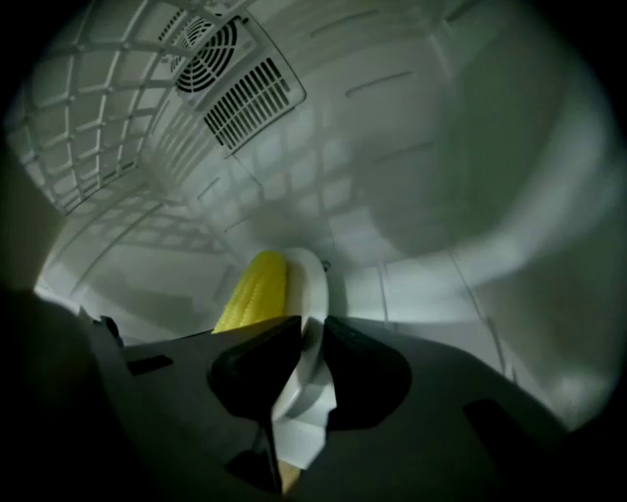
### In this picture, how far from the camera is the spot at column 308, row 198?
14.1 cm

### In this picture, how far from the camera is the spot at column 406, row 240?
12.4 cm

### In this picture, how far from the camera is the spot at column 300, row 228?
16.6 cm

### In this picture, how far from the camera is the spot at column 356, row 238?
14.9 cm

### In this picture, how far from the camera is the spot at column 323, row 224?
15.7 cm

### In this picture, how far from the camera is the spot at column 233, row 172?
13.2 cm

